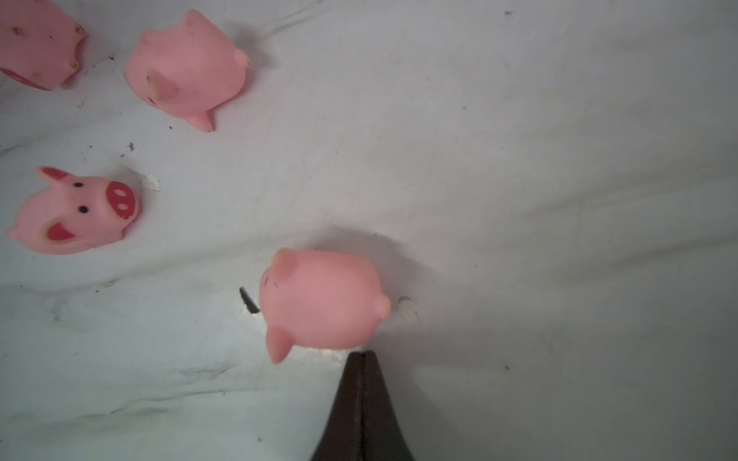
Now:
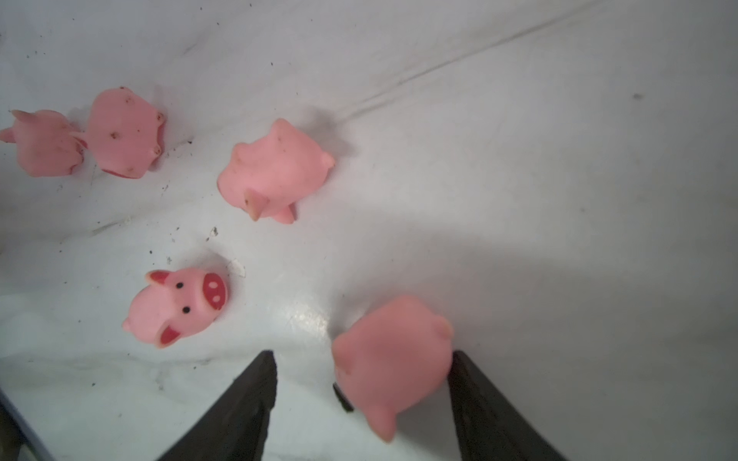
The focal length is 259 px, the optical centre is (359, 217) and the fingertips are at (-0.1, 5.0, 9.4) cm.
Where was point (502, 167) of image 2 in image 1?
[403, 74]
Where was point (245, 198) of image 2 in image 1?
[147, 75]
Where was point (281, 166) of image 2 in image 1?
[188, 49]
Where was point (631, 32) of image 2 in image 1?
out of view
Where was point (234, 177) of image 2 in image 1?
[140, 59]
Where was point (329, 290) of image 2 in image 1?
[245, 198]
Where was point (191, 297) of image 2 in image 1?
[91, 198]
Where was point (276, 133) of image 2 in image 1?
[186, 19]
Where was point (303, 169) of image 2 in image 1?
[212, 58]
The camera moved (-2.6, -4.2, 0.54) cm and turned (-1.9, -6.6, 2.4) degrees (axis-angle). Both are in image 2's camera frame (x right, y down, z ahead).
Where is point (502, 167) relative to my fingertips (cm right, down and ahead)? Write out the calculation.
In image 1: (403, 74)
Lens distortion: small
Corrected for the turn = (403, 74) rotated by (1.9, 6.6, -2.4) degrees = (429, 56)
Parallax in y = 56 - 167 = -111 px
Pixels from centre = 56 - 217 = -161 px
Depth = (focal length × move down - pixels from centre × move ahead) / parallax = (259 × (-4.2) - (-161) × 0.54) / (-111) = (-1087.8 - (-86.94)) / (-111) = -1000.86 / (-111) = 9.0 cm
Right of the camera = (x - centre x) × depth / focal length = (502 - 359) × 9.0 / 259 = 5.0 cm
Down from the camera = (y - centre y) × depth / focal length = (167 - 217) × 9.0 / 259 = -1.7 cm
Offset = (right, down, depth) - fingertips = (5.0, -1.7, 9.0) - (-0.1, 5.0, 9.4) = (5.1, -6.7, -0.4) cm
Is that point where the fingertips would close? no
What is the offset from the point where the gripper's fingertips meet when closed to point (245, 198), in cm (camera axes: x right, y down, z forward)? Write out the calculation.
In image 1: (147, 75)
Lens distortion: small
Corrected for the turn = (147, 75) rotated by (1.9, 6.6, -2.4) degrees = (184, 84)
Parallax in y = 84 - 198 = -114 px
Pixels from centre = 84 - 217 = -133 px
Depth = (focal length × move down - pixels from centre × move ahead) / parallax = (259 × (-4.2) - (-133) × 0.54) / (-114) = (-1087.8 - (-71.82)) / (-114) = -1015.98 / (-114) = 8.9 cm
Right of the camera = (x - centre x) × depth / focal length = (245 - 359) × 8.9 / 259 = -3.9 cm
Down from the camera = (y - centre y) × depth / focal length = (198 - 217) × 8.9 / 259 = -0.7 cm
Offset = (right, down, depth) - fingertips = (-3.9, -0.7, 8.9) - (-0.1, 5.0, 9.4) = (-3.8, -5.7, -0.5) cm
Is that point where the fingertips would close? no
